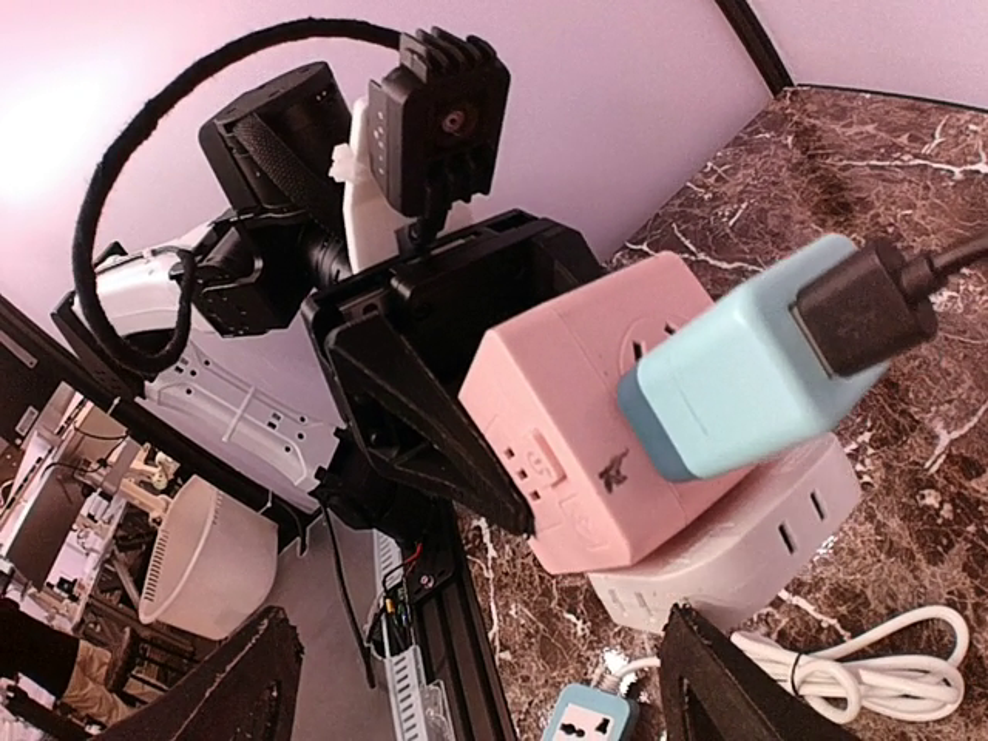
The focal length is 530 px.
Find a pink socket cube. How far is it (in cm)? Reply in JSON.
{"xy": [541, 386], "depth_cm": 10.8}
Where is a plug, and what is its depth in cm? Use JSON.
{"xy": [588, 713], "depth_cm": 27.9}
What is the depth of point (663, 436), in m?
0.096
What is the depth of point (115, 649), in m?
1.807
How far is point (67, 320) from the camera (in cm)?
34.8
